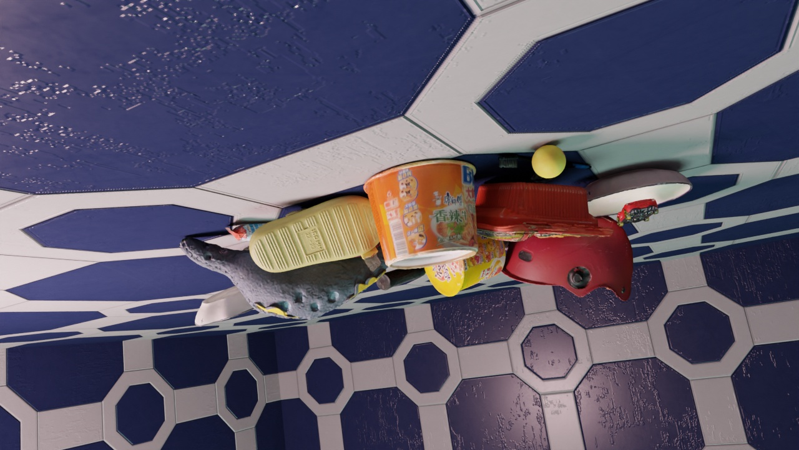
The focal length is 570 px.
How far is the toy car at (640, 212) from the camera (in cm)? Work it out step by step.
Endpoints: (617, 216), (658, 207)
Actual size ≈ 6.8 cm
Size in pixels = √((658 − 617)² + (216 − 207)²) = 42 px
Depth = focal length × actual size ÷ size in pixels = 570 × 6.8 ÷ 42 = 92.3 cm
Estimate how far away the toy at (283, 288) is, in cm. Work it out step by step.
Endpoints: (180, 248), (386, 266)
Actual size ≈ 32.4 cm
Size in pixels = √((386 − 180)² + (266 − 248)²) = 207 px
Depth = focal length × actual size ÷ size in pixels = 570 × 32.4 ÷ 207 = 89.2 cm
